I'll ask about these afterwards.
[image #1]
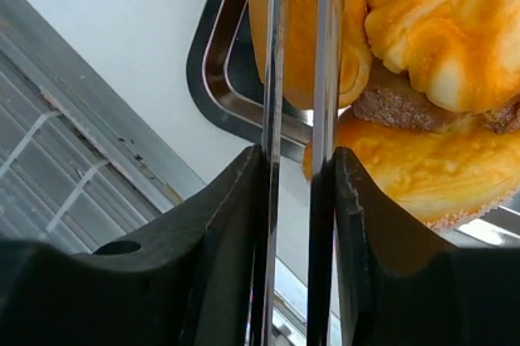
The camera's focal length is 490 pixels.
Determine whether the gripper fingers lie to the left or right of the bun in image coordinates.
Left.
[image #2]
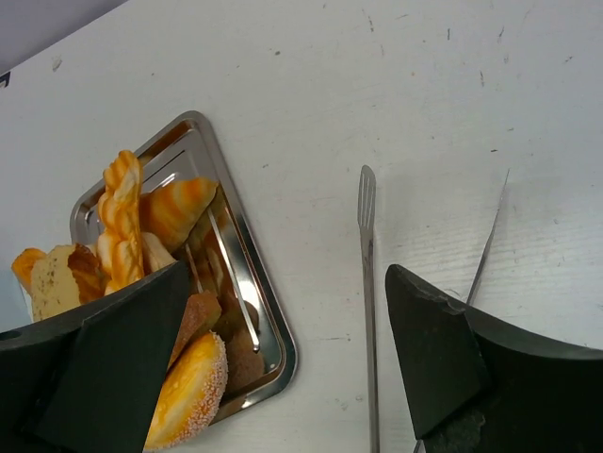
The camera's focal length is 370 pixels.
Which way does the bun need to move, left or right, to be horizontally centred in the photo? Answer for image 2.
Right.
